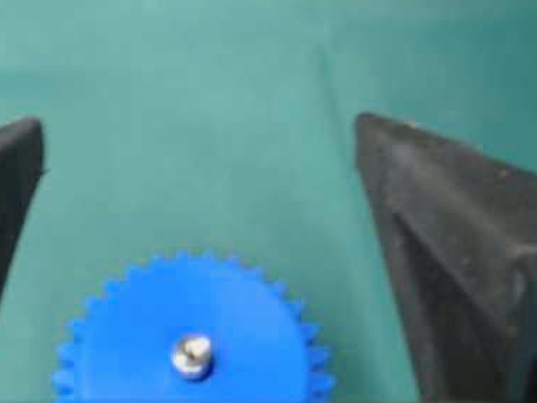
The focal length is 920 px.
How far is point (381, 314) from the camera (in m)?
0.33
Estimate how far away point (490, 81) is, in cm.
38.0
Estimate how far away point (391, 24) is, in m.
0.39
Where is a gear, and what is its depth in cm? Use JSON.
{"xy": [196, 331], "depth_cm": 28.4}
